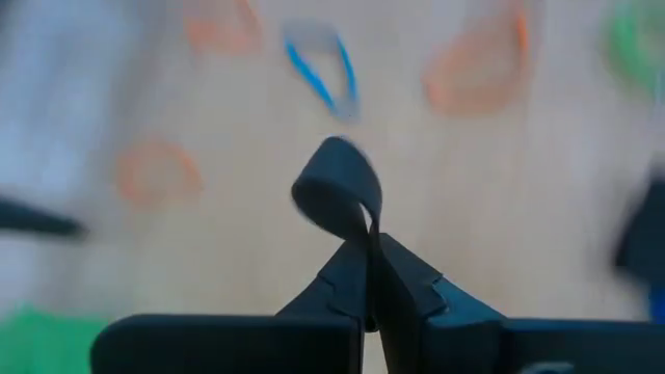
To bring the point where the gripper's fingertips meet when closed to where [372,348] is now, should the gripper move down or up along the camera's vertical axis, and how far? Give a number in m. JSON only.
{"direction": "down", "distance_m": 0.070}

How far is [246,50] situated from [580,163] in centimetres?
23.7

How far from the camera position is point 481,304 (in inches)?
2.49

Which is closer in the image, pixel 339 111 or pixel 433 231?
pixel 433 231

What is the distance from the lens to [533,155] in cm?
19.1

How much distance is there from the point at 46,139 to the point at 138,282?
6.60 inches

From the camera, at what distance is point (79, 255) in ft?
0.834

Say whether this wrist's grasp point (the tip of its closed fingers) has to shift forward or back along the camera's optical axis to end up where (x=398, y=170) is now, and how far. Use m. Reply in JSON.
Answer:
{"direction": "forward", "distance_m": 0.099}

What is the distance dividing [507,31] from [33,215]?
0.383 m

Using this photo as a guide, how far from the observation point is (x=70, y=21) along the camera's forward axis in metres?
0.321

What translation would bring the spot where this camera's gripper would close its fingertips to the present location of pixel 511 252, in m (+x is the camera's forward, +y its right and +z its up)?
(0.073, 0.086, -0.015)

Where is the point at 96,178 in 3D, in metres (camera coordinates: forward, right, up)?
(0.268, -0.193, 0.010)

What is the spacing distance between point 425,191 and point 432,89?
6.7 cm

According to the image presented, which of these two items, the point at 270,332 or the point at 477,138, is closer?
the point at 270,332

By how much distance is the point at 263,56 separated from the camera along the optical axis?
0.255 m

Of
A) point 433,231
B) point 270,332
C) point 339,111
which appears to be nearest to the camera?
point 270,332

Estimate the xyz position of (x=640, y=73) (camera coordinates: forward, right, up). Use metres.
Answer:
(0.187, 0.171, 0.066)

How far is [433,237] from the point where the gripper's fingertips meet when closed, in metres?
0.097

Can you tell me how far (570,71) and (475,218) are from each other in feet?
0.345

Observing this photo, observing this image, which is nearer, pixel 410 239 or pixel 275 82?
pixel 410 239

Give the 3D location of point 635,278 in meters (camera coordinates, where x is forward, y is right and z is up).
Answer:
(0.162, 0.146, -0.043)

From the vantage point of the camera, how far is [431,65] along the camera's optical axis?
0.720 feet

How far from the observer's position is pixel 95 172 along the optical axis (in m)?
0.269

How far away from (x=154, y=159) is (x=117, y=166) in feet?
0.112

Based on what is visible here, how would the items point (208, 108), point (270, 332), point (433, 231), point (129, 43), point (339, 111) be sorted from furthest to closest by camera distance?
1. point (129, 43)
2. point (208, 108)
3. point (339, 111)
4. point (433, 231)
5. point (270, 332)

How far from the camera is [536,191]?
0.612ft

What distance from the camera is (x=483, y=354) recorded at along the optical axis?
4.0 centimetres
